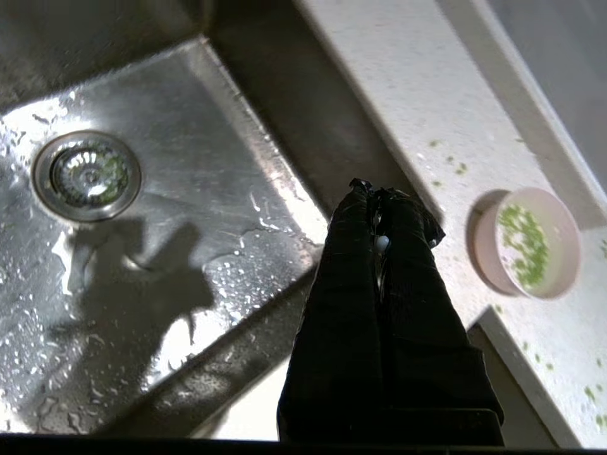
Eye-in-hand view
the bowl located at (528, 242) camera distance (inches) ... 17
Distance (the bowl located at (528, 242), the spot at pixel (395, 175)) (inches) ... 7
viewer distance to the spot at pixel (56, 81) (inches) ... 20
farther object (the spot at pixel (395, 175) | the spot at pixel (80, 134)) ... spot at pixel (80, 134)
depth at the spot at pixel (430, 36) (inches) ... 18
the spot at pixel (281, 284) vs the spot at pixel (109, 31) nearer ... spot at pixel (109, 31)
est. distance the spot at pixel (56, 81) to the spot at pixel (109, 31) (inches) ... 4
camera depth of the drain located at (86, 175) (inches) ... 21
